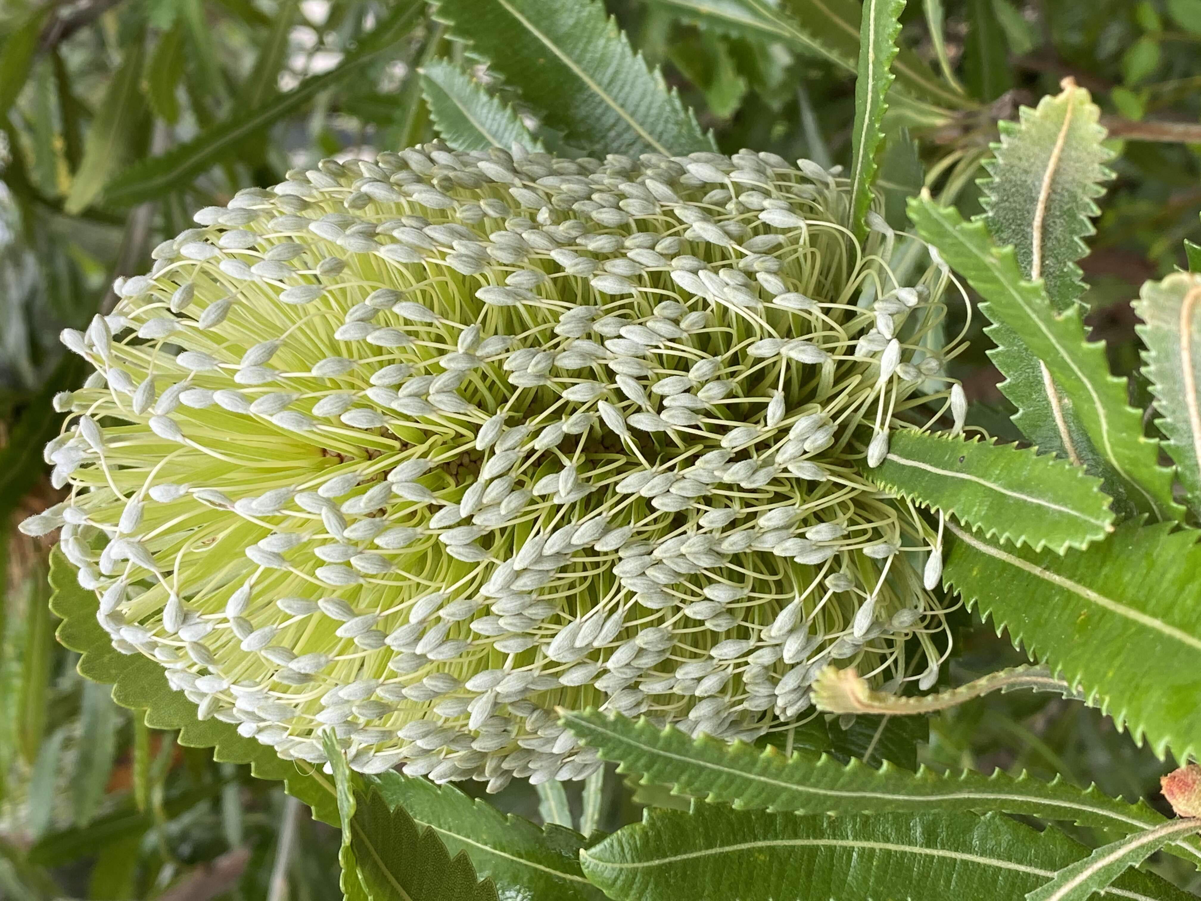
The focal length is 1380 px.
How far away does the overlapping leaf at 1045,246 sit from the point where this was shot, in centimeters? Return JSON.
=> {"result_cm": 17.8}
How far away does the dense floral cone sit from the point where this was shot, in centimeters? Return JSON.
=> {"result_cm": 18.9}
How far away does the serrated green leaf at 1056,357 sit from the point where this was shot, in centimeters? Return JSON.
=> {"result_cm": 16.6}
